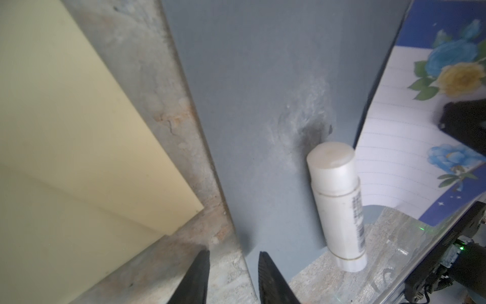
the grey sheet located at <282, 62> L-R distance from jaws (inches)	0.9 to the right
claw alignment to the glue stick located at <331, 158> (inches)	2.1 to the right; 1.9 up
Hand cam up/down from the tool axis for the grey sheet located at <282, 62>	up
measured depth of the grey sheet located at <282, 62> (inches)	3.1
